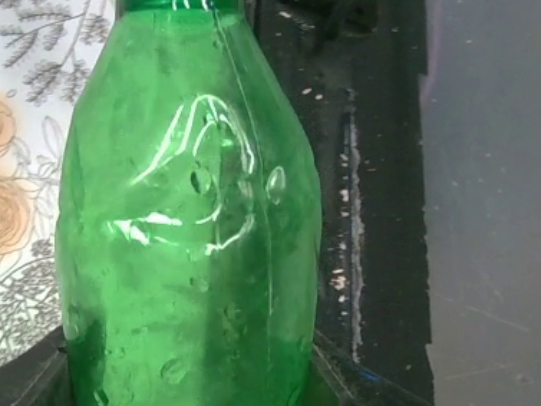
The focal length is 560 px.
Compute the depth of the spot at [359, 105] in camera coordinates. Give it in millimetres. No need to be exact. 361 mm
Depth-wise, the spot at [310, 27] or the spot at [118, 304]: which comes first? the spot at [118, 304]
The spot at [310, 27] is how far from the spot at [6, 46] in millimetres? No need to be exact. 184 mm
